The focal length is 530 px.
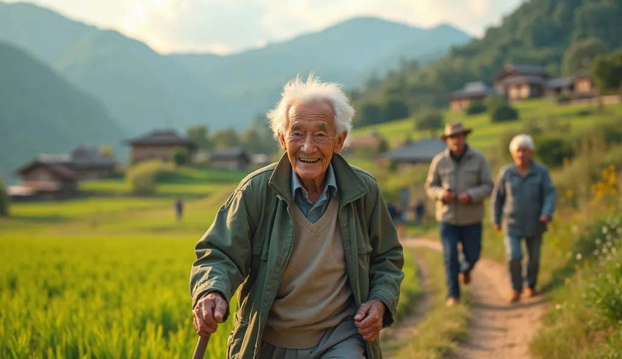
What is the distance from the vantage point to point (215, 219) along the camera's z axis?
2.68 m

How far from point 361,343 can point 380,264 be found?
453 mm

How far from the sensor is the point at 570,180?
45.5 ft

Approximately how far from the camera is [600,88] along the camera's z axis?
59656mm

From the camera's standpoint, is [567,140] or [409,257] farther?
[567,140]

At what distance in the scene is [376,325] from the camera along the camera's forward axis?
272cm

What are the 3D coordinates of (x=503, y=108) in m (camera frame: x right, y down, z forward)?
(23.61, -8.66, 64.88)

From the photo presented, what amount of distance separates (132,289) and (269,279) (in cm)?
458

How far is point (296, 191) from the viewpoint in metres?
2.79

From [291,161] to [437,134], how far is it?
70069 millimetres

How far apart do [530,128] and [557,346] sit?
4112 centimetres

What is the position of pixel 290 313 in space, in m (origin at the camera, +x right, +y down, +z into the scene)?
(-0.10, 0.67, 2.65)

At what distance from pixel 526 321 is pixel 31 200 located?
2603 inches

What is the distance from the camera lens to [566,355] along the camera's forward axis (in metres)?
4.38

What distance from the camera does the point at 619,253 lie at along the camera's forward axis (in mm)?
5250

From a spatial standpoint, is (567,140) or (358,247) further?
(567,140)

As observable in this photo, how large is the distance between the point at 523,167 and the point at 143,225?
105 feet

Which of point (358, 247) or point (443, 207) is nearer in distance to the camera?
point (358, 247)

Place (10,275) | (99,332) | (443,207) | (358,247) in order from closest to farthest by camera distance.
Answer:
(358,247)
(99,332)
(443,207)
(10,275)

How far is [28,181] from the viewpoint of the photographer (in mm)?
70625

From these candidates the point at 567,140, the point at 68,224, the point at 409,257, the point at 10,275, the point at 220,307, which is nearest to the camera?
the point at 220,307

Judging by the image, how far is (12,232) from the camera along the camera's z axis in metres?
35.4

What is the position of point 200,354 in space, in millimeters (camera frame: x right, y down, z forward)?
(-509, 805, 2434)
